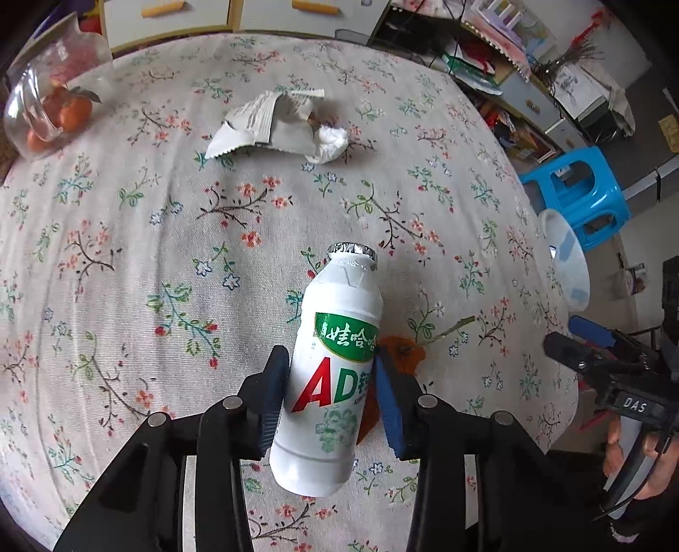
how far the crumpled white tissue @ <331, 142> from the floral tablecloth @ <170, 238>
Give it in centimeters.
About 12.9 cm.
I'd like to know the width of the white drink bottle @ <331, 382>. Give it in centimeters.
About 3.1 cm.
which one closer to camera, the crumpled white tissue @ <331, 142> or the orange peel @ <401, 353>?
The orange peel.
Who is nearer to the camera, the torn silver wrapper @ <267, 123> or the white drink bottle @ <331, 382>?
The white drink bottle.
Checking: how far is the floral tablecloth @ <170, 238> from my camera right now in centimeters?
About 13.3 cm.
